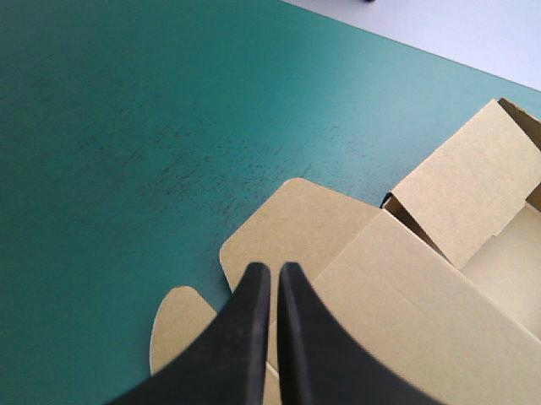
Find the distance between pixel (311, 364) and the camera. Report lengths in millimeters. Answer: 71 millimeters
I'm trying to figure out if the box at (397, 286) or pixel (302, 359) is closer to the camera. Which? Answer: Pixel (302, 359)
is pixel (148, 354) closer than 900 millimeters to the camera
Write 1 for yes and 0 for no. Answer: 1
The table at (126, 126) is it farther from camera than pixel (474, 322)? Write 1 for yes and 0 for no. Answer: 1
Report the depth value at pixel (29, 166). Report lengths in millimeters. Answer: 535 millimeters
